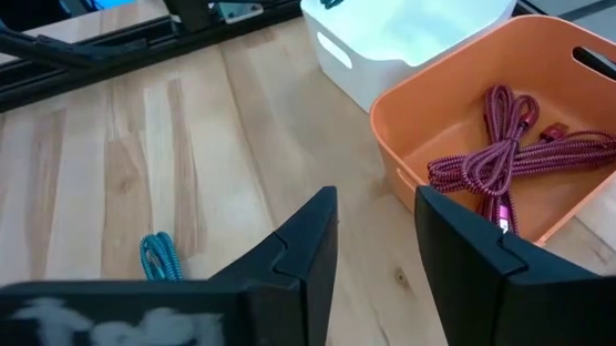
If the left and right halves of the photo were swapped, would the part of the orange bin at pixel <425, 113> end up in the left half?

Yes

To tow the white bin at pixel <413, 12> closer to the centre of the photo, which side of it should the rope be tied to, right or left?

Left

If the white bin at pixel <413, 12> were pushed directly toward the centre of the photo, which way would it move in the image, right or left?

Left

